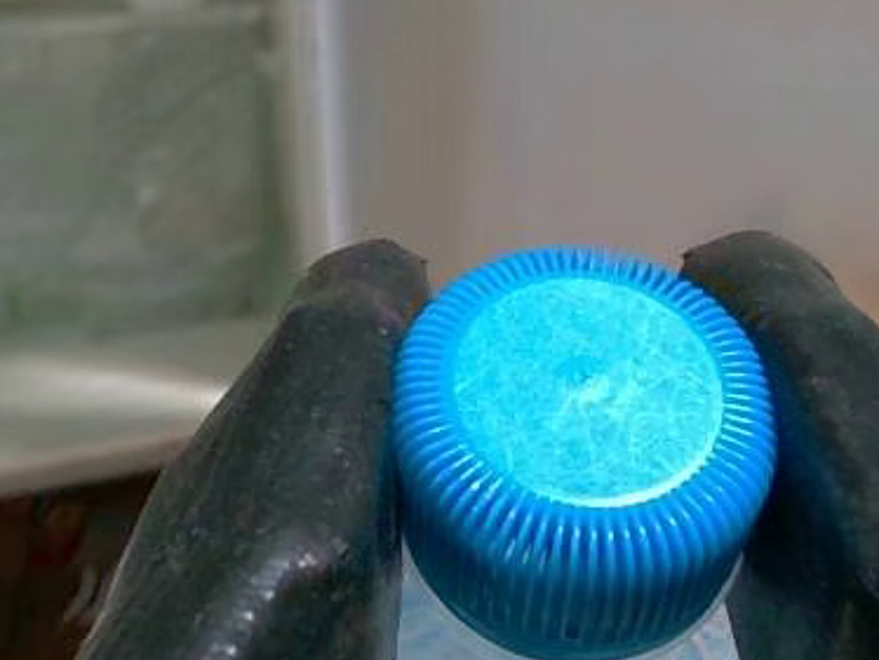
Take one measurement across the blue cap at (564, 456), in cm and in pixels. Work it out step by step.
True size ≈ 2.8 cm
Opposite edges: (398, 456), (772, 456)
Apparent size = 772 - 398 = 374 px
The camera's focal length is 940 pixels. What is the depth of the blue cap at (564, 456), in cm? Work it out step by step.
Depth = focal length · true size / apparent size = 940 · 2.8 / 374 = 7.0 cm
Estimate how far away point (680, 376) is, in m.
0.073
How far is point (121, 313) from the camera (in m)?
0.599
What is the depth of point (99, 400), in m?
0.565
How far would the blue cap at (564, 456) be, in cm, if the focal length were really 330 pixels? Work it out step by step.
Depth = focal length · true size / apparent size = 330 · 2.8 / 374 = 2.5 cm
